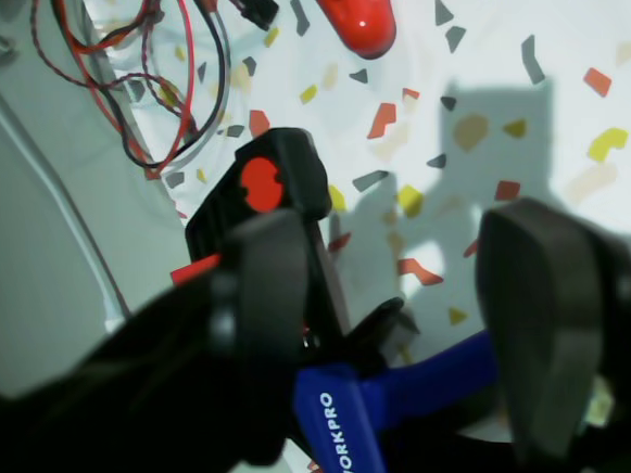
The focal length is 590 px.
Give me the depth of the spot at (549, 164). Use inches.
7.6 in
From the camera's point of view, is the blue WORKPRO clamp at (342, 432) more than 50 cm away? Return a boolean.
false
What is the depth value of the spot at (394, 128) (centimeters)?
23.1 cm
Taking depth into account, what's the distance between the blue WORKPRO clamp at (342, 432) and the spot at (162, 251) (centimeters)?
15.4 cm
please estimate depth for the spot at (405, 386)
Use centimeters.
21.4 cm
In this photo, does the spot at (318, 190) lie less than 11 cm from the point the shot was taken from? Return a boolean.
false
